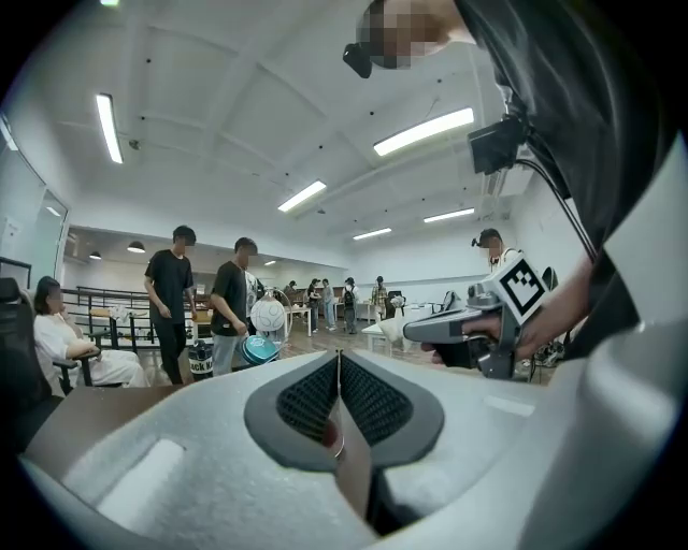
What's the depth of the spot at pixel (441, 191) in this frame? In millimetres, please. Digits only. 3341
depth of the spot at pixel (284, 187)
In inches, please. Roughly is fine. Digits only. 129
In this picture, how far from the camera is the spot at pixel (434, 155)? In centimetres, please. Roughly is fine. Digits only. 237
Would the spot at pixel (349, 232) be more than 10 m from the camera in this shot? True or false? False
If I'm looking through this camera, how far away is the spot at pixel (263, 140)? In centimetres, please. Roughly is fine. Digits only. 220
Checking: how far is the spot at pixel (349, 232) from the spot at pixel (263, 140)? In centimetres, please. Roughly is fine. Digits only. 383
